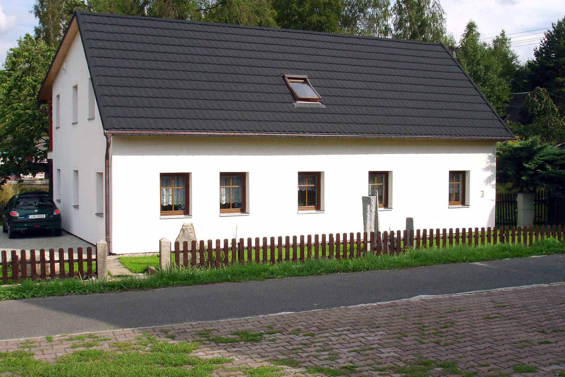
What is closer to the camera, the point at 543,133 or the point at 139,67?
the point at 139,67

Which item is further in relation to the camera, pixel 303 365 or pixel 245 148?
pixel 245 148

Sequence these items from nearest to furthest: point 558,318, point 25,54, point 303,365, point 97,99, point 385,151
point 303,365 → point 558,318 → point 97,99 → point 385,151 → point 25,54

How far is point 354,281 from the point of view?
1069cm

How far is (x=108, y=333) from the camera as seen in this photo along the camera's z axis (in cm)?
711

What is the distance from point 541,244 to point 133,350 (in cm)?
1142

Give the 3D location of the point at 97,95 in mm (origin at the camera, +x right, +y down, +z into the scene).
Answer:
(-4640, -2322, 14817)

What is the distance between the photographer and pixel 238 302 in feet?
29.2

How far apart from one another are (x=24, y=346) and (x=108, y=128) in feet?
26.8

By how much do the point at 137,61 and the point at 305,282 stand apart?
358 inches

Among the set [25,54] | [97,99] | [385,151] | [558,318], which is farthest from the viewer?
[25,54]

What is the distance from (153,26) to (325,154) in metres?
6.72

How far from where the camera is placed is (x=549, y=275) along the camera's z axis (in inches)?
438

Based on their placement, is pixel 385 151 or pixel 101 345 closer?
pixel 101 345

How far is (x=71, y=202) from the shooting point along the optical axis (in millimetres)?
19173

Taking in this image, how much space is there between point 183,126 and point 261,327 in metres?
8.53

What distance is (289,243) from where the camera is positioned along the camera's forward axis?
12.0 metres

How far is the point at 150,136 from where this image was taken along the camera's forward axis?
14736 mm

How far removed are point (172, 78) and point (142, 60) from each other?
1.03 m

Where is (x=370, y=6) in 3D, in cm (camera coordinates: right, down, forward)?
(667, -1380, 4514)

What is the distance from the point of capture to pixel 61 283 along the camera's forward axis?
31.6 ft

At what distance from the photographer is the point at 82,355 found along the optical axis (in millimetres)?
6118

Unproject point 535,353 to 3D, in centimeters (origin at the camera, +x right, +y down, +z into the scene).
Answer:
(269, 175, 633)
